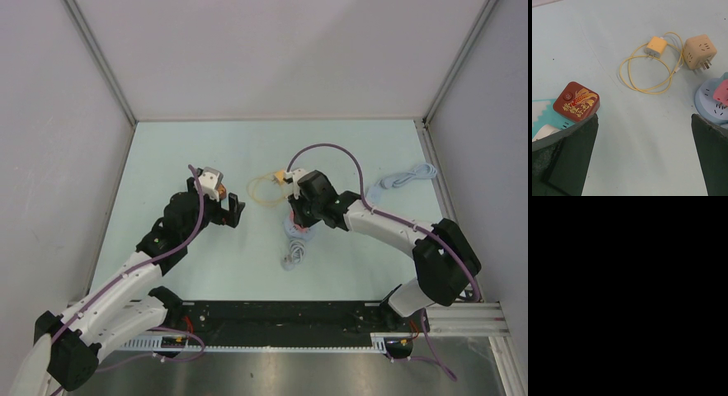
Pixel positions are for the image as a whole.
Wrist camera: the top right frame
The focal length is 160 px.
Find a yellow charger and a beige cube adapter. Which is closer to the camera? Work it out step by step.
Yellow charger: pixel (656, 46), depth ≈ 39.2 cm
Beige cube adapter: pixel (699, 53), depth ≈ 35.4 cm
Depths: 35.4 < 39.2
Answer: beige cube adapter
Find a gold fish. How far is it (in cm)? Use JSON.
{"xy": [576, 102], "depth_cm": 25.4}
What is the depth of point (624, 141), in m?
0.324
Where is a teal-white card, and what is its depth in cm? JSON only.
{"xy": [532, 115], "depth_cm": 33.0}
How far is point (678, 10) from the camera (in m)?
0.487
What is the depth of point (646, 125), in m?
0.339
